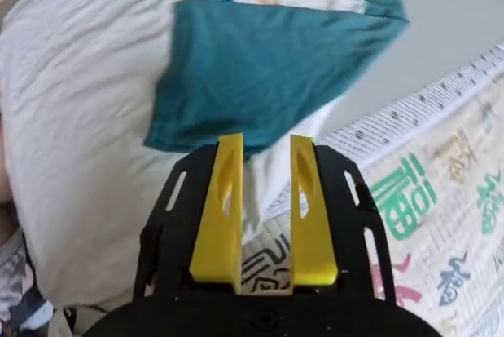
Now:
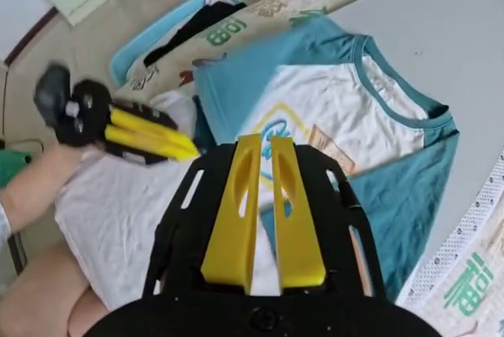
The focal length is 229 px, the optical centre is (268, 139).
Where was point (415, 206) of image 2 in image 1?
[338, 53]
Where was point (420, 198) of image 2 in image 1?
[346, 49]
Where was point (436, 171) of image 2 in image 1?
[372, 36]
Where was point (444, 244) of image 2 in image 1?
[371, 117]
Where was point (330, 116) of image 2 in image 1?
out of view
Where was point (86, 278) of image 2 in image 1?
out of view
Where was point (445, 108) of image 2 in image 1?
out of view
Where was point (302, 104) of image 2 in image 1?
out of view
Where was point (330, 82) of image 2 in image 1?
out of view
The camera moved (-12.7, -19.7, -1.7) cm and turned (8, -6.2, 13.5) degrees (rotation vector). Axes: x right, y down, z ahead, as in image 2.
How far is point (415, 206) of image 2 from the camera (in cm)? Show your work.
Same point in image 1: (338, 53)
Lens distortion: too large to triangulate
Depth ≈ 30.9 cm
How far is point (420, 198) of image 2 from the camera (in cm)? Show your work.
Same point in image 1: (346, 49)
Lens distortion: too large to triangulate
Depth ≈ 31.1 cm
